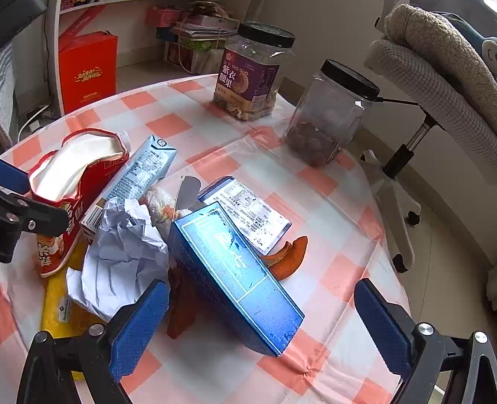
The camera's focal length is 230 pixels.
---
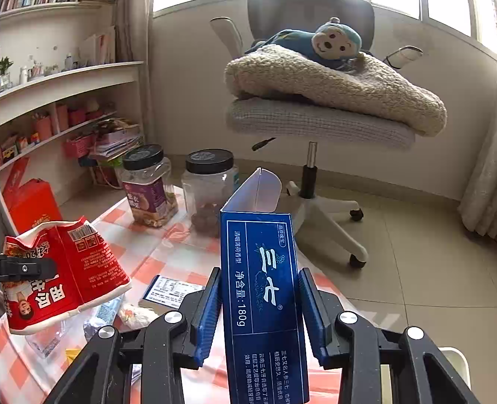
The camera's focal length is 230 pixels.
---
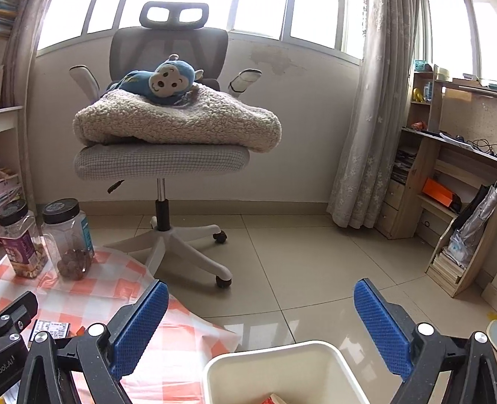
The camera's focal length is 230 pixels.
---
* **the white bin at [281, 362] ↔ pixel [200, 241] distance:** 820 mm
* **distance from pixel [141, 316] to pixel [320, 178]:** 1472 mm
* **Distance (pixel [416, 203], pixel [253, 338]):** 1315 mm
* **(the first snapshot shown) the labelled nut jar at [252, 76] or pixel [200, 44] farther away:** Pixel [200, 44]
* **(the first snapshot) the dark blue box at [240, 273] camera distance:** 142 mm
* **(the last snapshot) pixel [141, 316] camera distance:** 80 mm
